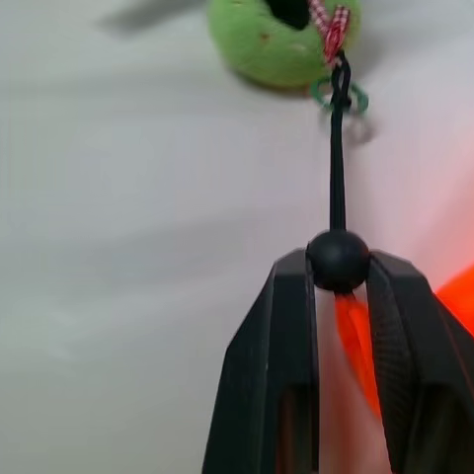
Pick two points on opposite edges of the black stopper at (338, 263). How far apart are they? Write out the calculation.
Real span ≈ 1.6 cm
Opposite edges: (338, 230), (338, 292)
Span in pixels = 292 − 230 = 62 px
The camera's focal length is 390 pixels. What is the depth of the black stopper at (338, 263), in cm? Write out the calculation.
Depth = focal length × real span ÷ span in pixels = 390 × 1.6 ÷ 62 = 10.1 cm
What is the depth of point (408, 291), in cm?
7.6
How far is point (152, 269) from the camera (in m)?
0.113
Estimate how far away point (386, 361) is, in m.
0.076
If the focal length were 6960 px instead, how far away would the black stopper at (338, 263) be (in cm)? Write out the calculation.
Depth = focal length × real span ÷ span in pixels = 6960 × 1.6 ÷ 62 = 179.6 cm
